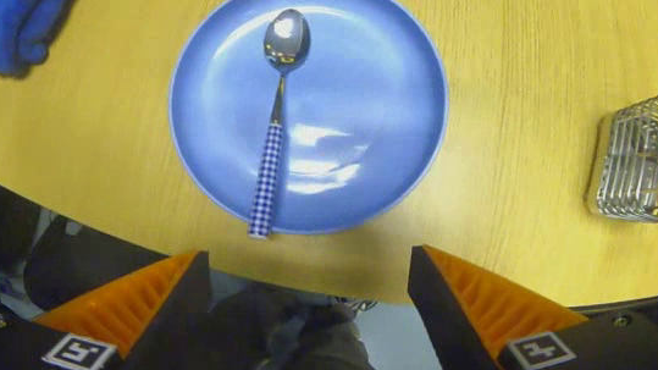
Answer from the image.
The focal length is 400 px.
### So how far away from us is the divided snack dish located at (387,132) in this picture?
Not in this picture

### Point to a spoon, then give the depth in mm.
(277,112), 291 millimetres

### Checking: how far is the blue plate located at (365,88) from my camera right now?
Approximately 291 millimetres

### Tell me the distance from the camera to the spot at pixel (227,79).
Approximately 294 millimetres

